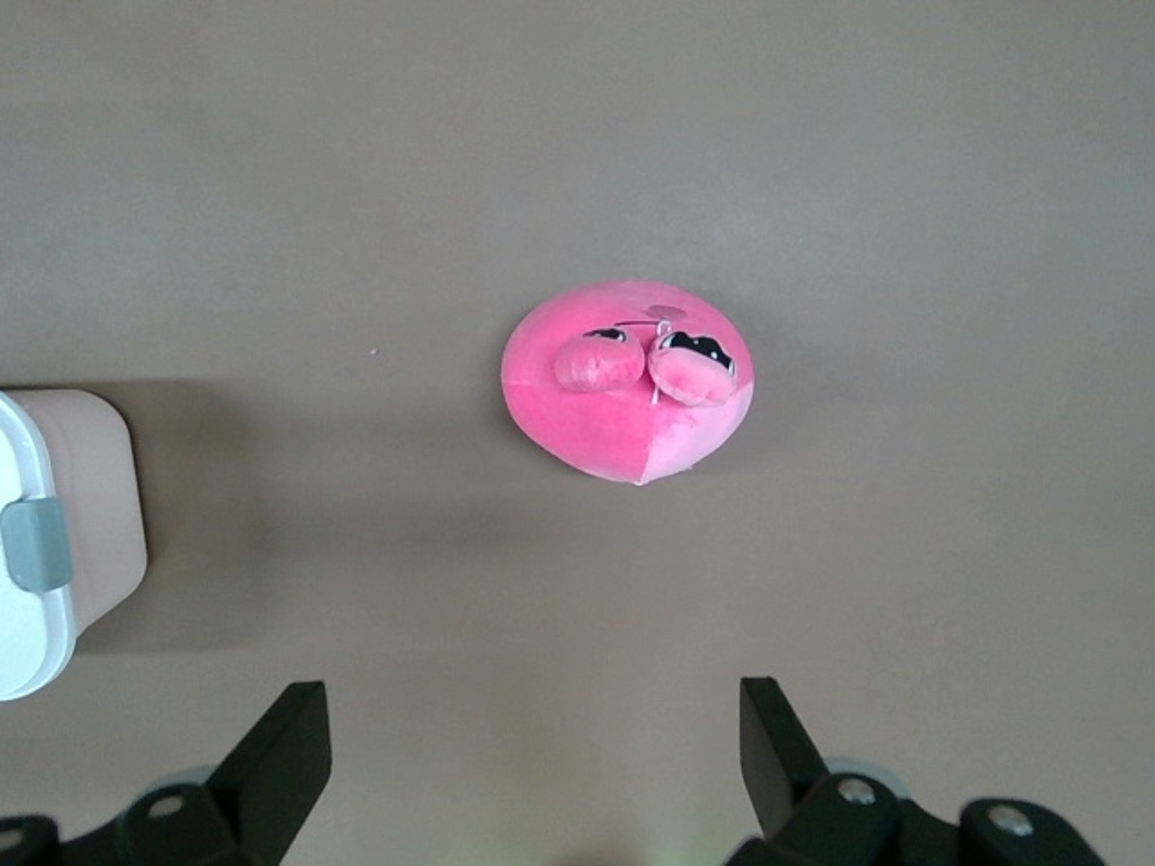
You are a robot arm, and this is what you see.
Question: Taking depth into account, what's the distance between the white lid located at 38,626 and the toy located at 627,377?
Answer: About 17.9 inches

